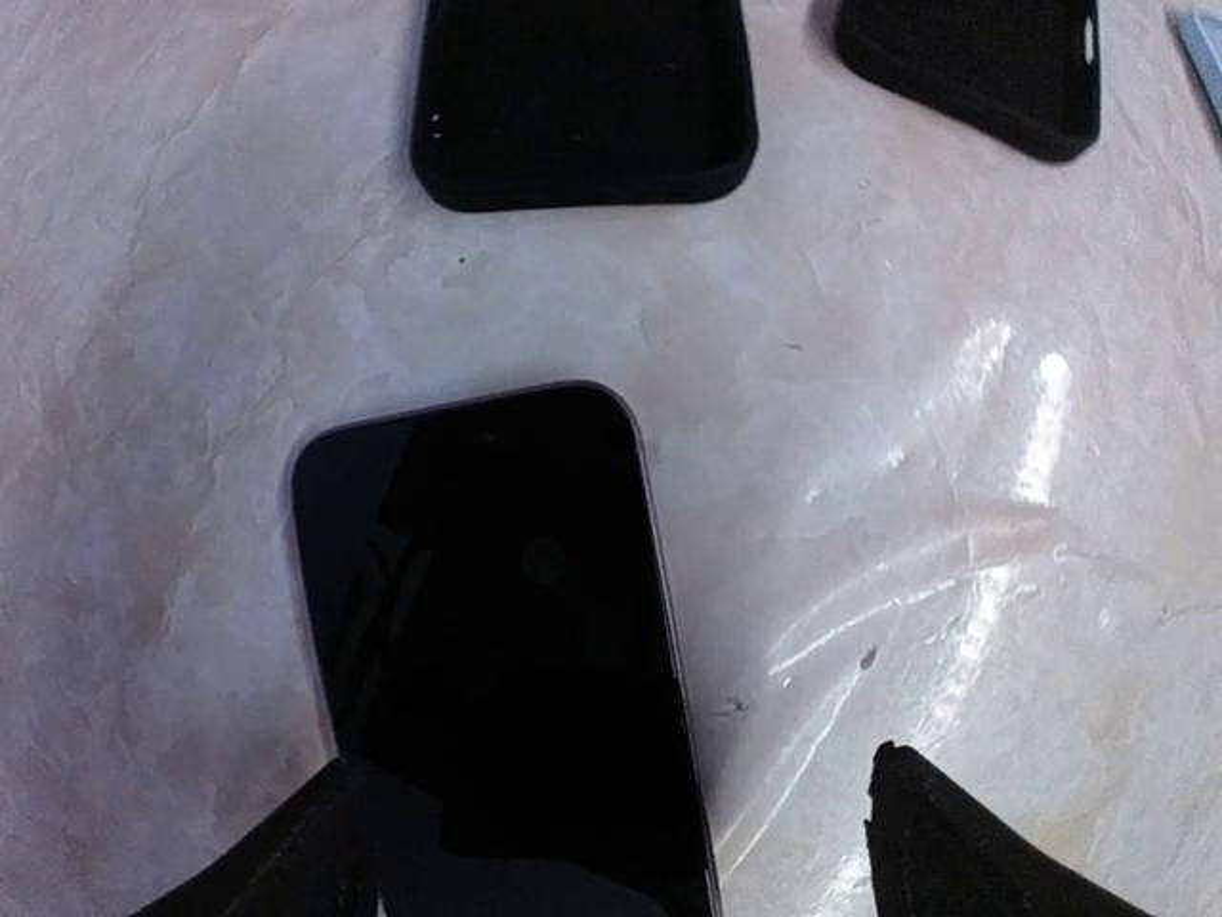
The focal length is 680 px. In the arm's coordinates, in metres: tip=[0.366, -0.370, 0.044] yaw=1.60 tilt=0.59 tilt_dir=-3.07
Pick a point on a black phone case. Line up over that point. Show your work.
Black phone case: pixel (1007, 67)
Where the gripper would land: (624, 740)
Offset right in the picture: about 0.109 m
Offset up in the picture: about 0.159 m
Picture right, in the arm's axes = (cos(yaw), sin(yaw)) = (cos(1.60), sin(1.60)) = (-0.029, 1.000)
Picture up, in the arm's axes = (-sin(yaw), cos(yaw)) = (-1.000, -0.029)
Move = offset right * picture right + offset up * picture up = 0.109 * (-0.029, 1.000) + 0.159 * (-1.000, -0.029) = (-0.162, 0.104) m
New position = tip + move = (0.366, -0.370) + (-0.162, 0.104) = (0.204, -0.266) m
Distance to move = sqrt((-0.162)^2 + 0.104^2) = 0.193 m
Already lined up (within 0.02 m)? 0.193 >= 0.02, so no
